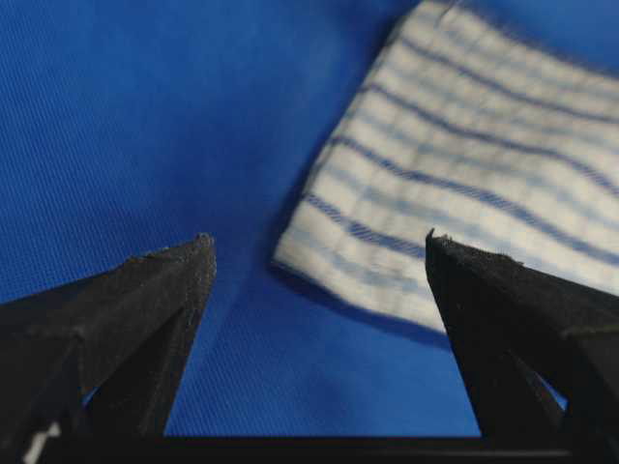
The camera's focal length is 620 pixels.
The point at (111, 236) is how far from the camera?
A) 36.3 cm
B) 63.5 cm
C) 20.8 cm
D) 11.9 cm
C

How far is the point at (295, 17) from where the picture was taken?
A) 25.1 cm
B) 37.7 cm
A

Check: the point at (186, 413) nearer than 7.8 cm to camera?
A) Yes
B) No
B

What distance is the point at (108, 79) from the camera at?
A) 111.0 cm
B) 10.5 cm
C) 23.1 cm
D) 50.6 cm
C

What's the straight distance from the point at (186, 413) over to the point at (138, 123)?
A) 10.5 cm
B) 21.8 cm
A

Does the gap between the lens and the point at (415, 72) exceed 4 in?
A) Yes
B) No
A

